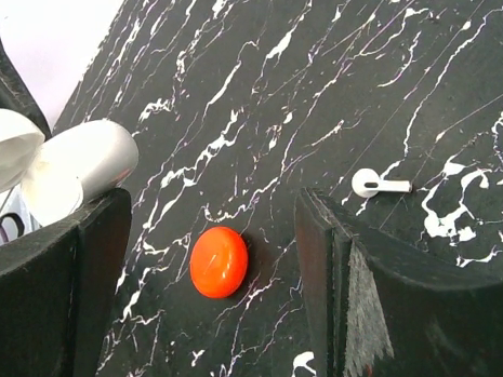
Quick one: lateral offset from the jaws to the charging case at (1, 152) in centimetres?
left: 5.5

